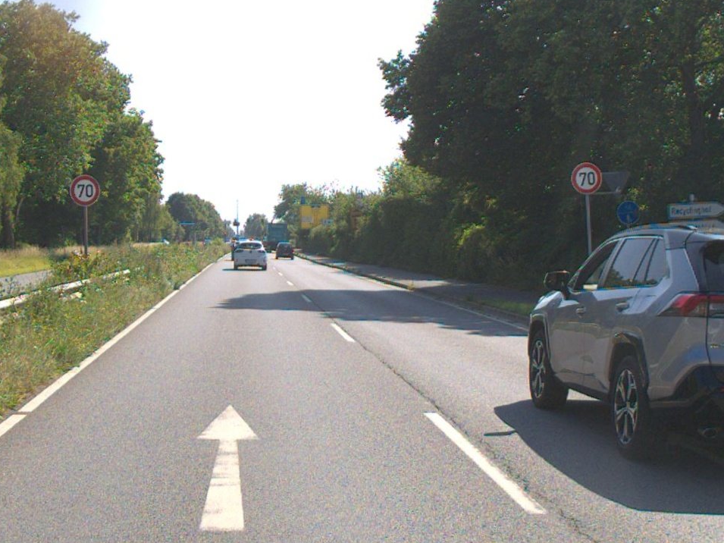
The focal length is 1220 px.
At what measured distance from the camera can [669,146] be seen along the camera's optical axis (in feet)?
107

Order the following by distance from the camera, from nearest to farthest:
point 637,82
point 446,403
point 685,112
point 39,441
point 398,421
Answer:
point 39,441 → point 398,421 → point 446,403 → point 637,82 → point 685,112

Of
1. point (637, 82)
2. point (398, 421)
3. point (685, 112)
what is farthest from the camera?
point (685, 112)

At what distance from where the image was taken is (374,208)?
3071 inches

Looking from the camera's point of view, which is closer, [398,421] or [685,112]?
[398,421]

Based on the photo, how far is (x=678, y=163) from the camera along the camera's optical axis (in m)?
32.3

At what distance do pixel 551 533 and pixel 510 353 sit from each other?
36.4ft

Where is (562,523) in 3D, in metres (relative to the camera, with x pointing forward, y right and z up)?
(6.85, 1.10, -1.32)

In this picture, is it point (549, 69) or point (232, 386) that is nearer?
point (232, 386)

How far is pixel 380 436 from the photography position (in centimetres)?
972

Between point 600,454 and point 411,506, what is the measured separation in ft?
8.09

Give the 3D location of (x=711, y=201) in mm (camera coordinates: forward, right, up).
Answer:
(30452, 8478, 1631)

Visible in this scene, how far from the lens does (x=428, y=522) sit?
6.87 m

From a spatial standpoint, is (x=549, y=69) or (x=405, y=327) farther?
(x=549, y=69)

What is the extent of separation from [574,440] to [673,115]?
77.1ft

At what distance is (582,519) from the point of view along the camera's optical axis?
7.02 m

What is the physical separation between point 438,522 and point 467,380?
730cm

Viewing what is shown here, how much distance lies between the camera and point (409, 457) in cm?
890

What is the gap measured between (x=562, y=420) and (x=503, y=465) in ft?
8.57

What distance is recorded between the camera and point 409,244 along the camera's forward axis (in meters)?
62.4

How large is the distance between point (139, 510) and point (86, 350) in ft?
25.1

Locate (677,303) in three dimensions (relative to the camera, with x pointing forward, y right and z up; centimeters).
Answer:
(860, 216, -21)

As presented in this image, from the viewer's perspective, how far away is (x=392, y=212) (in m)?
68.4
